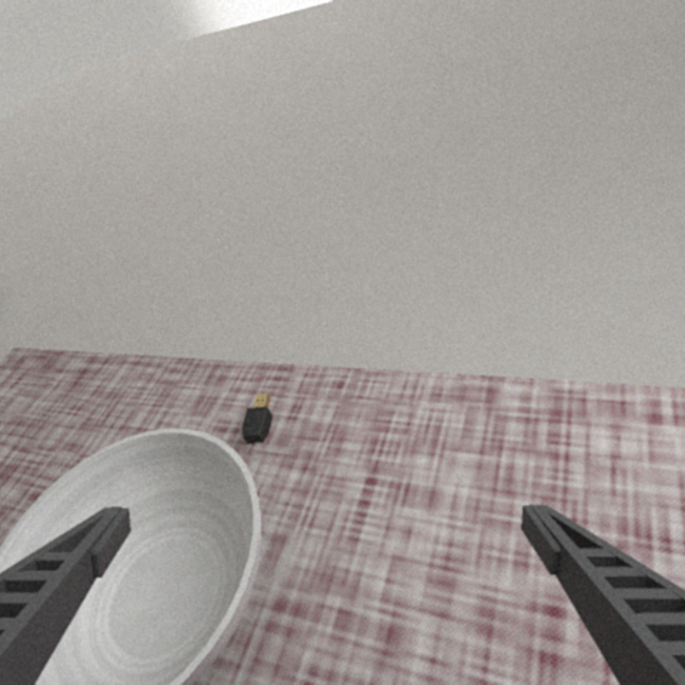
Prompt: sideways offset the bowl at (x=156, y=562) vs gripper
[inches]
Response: 3.6 inches left, approximately.

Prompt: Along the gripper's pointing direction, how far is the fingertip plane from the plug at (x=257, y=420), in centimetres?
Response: About 19.2 centimetres along the axis.

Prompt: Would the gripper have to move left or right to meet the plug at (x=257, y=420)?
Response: left

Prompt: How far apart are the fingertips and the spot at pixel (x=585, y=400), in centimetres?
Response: 20.6 centimetres away.

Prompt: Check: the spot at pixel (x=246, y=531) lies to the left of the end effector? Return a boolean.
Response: True

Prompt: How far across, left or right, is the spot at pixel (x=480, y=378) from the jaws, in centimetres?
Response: Maybe 9.0 centimetres right.

